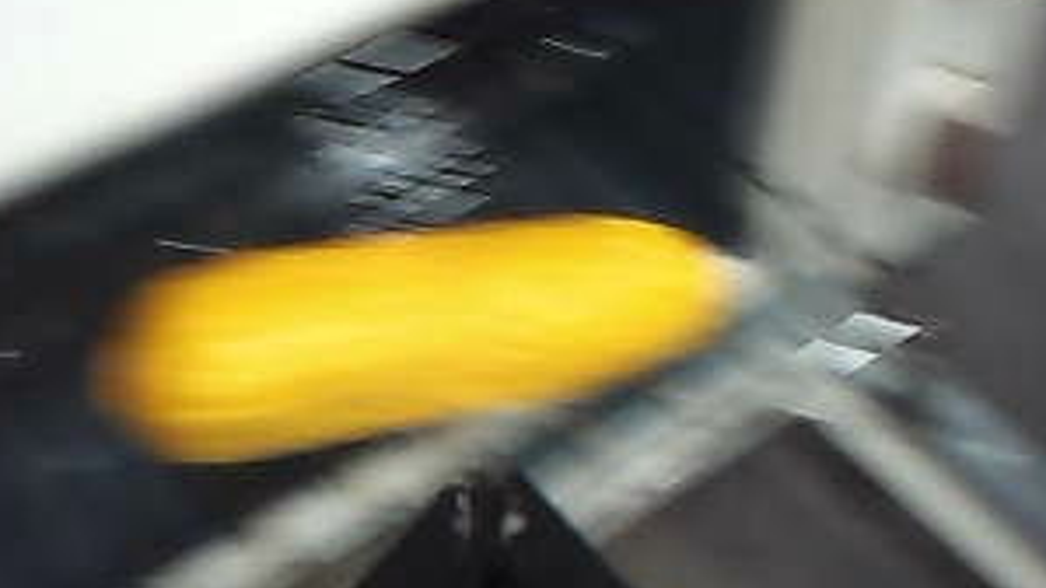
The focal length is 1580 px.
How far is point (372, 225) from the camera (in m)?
0.482
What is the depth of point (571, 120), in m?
0.494
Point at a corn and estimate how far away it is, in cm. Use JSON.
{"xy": [257, 351], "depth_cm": 31.9}
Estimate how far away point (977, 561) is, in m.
0.406
